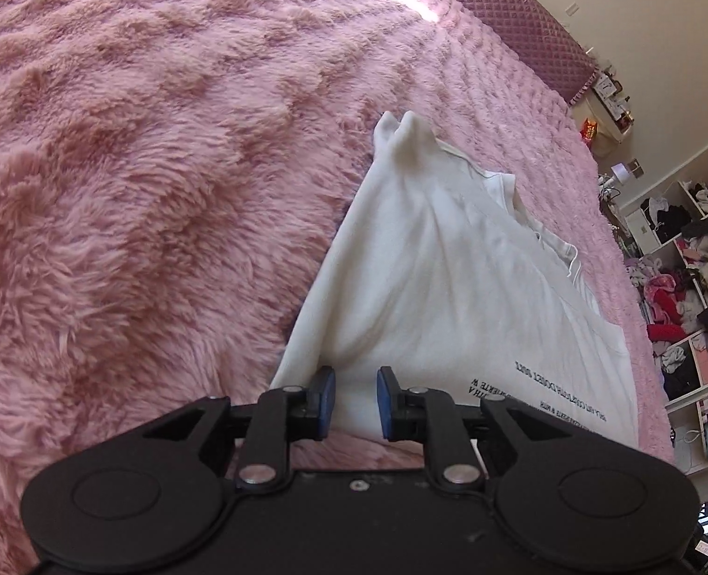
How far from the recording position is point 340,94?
28.7 centimetres

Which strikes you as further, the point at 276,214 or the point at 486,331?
the point at 486,331

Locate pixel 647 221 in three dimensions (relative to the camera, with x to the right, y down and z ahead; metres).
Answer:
(2.390, -0.545, 2.077)

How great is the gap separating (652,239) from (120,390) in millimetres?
3118

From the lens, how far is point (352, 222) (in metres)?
0.195

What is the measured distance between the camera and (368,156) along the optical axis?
258 millimetres

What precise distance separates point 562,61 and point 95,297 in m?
2.238

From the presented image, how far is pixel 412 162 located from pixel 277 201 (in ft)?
0.428

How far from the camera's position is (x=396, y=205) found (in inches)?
8.70

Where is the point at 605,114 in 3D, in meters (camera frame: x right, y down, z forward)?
(1.579, -1.100, 1.585)

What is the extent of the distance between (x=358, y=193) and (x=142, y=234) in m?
0.130

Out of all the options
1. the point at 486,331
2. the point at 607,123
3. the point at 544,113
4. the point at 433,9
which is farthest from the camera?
the point at 607,123

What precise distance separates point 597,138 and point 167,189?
2.384 m

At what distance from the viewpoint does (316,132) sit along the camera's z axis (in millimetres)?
235

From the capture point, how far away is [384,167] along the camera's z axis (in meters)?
0.237

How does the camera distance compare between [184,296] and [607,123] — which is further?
[607,123]

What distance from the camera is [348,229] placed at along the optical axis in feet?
0.627

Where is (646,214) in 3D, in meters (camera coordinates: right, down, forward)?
(2.406, -0.614, 2.099)

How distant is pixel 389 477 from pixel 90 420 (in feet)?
0.351

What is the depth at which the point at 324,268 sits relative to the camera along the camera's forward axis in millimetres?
173

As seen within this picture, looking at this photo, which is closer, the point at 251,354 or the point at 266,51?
the point at 251,354

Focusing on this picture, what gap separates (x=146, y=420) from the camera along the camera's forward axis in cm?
10.6

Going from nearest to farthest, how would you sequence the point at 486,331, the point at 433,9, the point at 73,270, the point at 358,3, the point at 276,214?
the point at 73,270, the point at 276,214, the point at 486,331, the point at 358,3, the point at 433,9
